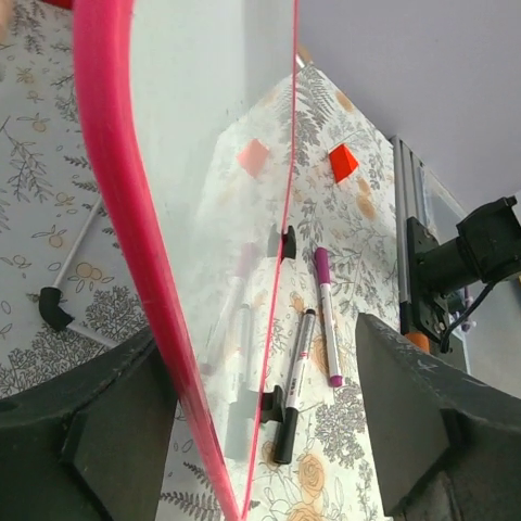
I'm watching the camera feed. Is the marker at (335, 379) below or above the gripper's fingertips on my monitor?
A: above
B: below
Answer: B
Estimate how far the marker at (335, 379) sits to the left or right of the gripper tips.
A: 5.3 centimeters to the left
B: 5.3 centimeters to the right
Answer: B
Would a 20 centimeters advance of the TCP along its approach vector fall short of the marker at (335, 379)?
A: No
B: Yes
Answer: A
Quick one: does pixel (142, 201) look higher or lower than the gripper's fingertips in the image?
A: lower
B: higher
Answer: B
